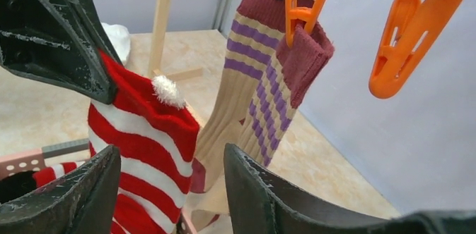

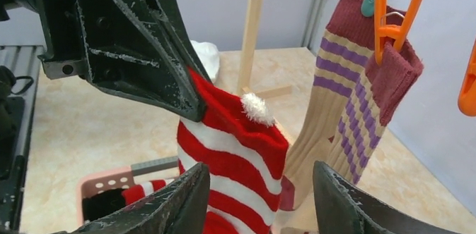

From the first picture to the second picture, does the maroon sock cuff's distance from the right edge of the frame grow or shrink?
Shrink.
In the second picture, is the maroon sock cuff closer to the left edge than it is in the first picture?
No.
